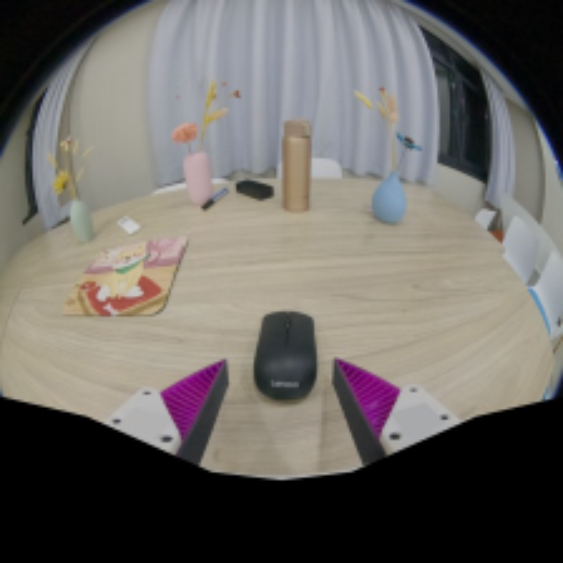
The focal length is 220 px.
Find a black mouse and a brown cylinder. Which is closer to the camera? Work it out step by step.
Black mouse: at (285, 350), depth ≈ 19.0 cm
Brown cylinder: at (295, 147), depth ≈ 39.7 cm
Comparison: 19.0 < 39.7
Closer to the camera: black mouse
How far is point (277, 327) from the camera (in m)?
0.216
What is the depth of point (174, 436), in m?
0.063
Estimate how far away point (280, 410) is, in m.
0.177
